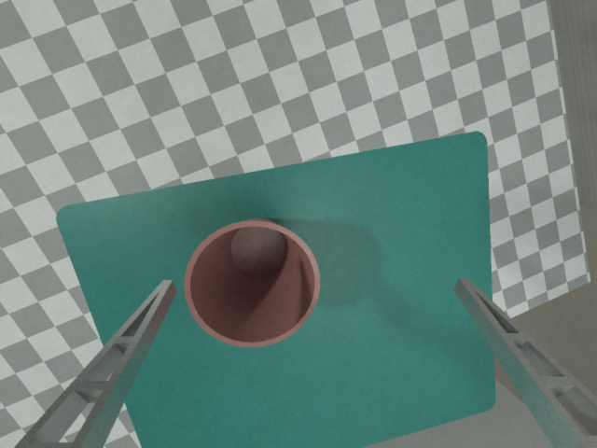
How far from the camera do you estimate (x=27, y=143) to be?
18.0cm

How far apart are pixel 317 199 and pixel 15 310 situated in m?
0.255

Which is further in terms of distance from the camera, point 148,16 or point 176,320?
point 176,320

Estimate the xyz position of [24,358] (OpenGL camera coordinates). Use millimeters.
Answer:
(-223, -110, -206)

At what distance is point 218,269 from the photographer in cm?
17.6

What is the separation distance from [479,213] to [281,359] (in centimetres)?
22.9

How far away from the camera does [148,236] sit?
20.1 centimetres

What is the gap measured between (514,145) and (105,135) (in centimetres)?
33.8

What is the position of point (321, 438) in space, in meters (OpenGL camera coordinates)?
(0.023, -0.217, -0.257)

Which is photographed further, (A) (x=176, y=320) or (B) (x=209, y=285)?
(A) (x=176, y=320)

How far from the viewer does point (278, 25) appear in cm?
18.7

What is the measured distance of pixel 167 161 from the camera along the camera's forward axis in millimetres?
194

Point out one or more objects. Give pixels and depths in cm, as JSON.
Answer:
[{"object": "cup", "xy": [252, 283], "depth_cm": 20.0}]

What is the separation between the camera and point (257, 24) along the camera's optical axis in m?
0.185

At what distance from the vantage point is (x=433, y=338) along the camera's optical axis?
253mm

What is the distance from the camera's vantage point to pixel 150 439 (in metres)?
0.233

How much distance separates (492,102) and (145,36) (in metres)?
0.278

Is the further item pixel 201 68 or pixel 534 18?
pixel 534 18
